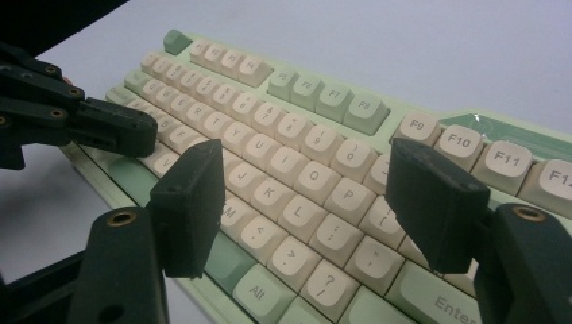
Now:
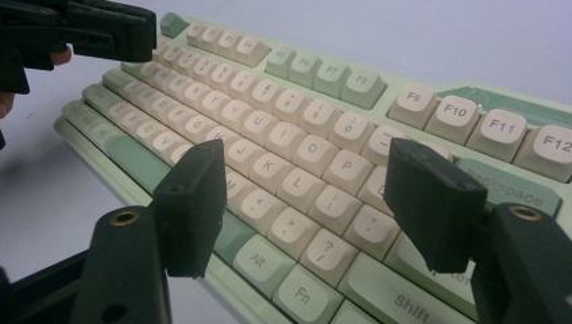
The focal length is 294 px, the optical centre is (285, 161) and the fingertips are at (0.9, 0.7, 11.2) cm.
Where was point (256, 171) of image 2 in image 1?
[257, 198]
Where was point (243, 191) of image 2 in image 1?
[244, 218]
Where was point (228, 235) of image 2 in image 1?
[228, 264]
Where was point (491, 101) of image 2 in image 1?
[496, 131]
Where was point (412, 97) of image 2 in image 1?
[415, 126]
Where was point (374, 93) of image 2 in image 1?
[377, 119]
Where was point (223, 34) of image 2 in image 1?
[225, 53]
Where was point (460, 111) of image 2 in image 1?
[464, 141]
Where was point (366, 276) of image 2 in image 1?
[367, 313]
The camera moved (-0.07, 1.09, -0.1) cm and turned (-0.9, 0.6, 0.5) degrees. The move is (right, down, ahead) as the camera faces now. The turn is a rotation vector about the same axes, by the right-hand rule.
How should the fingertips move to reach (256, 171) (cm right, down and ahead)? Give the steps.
Same point in image 1: (257, 198)
Lens distortion: small
Without the rotation = (257, 198) rotated by (0.9, -0.6, -0.5) degrees = (254, 194)
Disparity in y = 194 - 171 = 23 px
Pixels from centre = 194 - 161 = 33 px
Depth = (focal length * move down - pixels from centre * move ahead) / disparity = (294 * 1.09 - 33 * (-0.1)) / 23 = (320.46 - (-3.3)) / 23 = 323.76 / 23 = 14.1 cm
Right of the camera = (x - centre x) * depth / focal length = (256 - 285) * 14.1 / 294 = -1.4 cm
Down from the camera = (y - centre y) * depth / focal length = (171 - 161) * 14.1 / 294 = 0.5 cm
Offset = (right, down, depth) - fingertips = (-1.4, 0.5, 14.1) - (0.9, 0.7, 11.2) = (-2.3, -0.2, 2.9) cm
Would the fingertips close on that exact spot? no
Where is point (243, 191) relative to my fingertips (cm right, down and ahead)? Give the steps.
Same point in image 1: (244, 218)
Lens distortion: small
Without the rotation = (244, 218) rotated by (0.9, -0.6, -0.5) degrees = (241, 214)
Disparity in y = 214 - 191 = 23 px
Pixels from centre = 214 - 161 = 53 px
Depth = (focal length * move down - pixels from centre * move ahead) / disparity = (294 * 1.09 - 53 * (-0.1)) / 23 = (320.46 - (-5.3)) / 23 = 325.76 / 23 = 14.2 cm
Right of the camera = (x - centre x) * depth / focal length = (243 - 285) * 14.2 / 294 = -2.0 cm
Down from the camera = (y - centre y) * depth / focal length = (191 - 161) * 14.2 / 294 = 1.4 cm
Offset = (right, down, depth) - fingertips = (-2.0, 1.4, 14.2) - (0.9, 0.7, 11.2) = (-2.9, 0.7, 3.0) cm
Would the fingertips close on that exact spot? no
